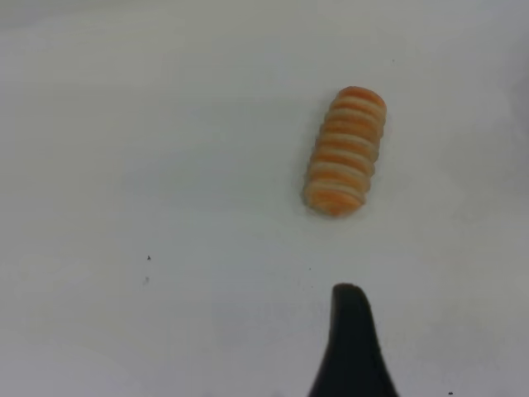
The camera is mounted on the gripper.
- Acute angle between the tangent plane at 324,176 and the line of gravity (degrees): 67
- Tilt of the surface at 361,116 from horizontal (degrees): 6
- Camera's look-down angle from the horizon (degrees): 65
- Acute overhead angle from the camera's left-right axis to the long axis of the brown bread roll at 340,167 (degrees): 72
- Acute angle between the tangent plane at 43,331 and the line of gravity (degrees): 90
